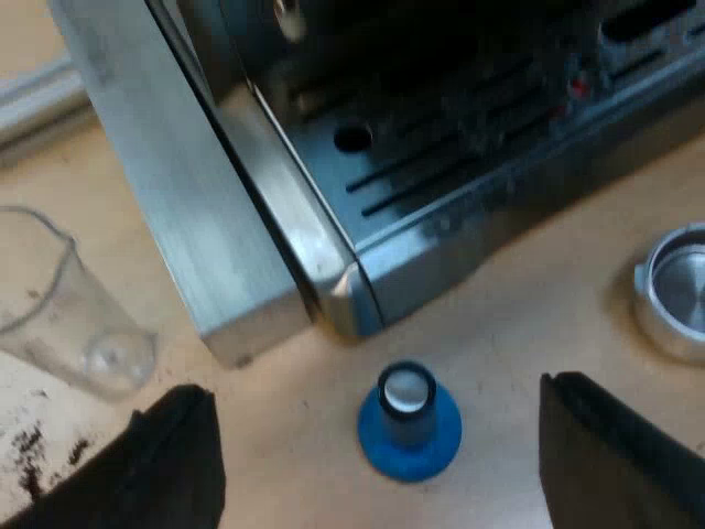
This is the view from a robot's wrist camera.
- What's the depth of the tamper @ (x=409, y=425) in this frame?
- The tamper @ (x=409, y=425) sits about 10.4 inches away.
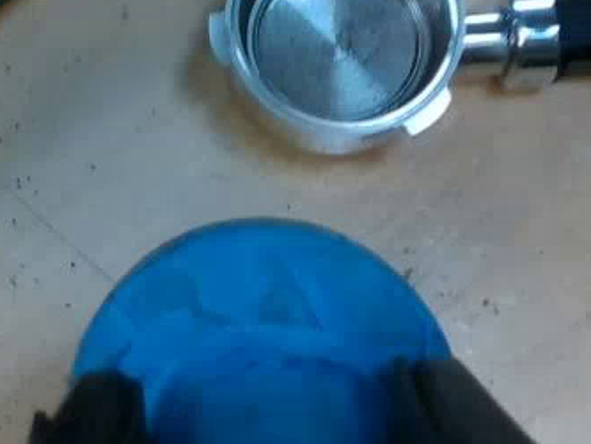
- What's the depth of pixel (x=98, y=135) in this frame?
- Pixel (x=98, y=135) sits about 11.6 inches away.
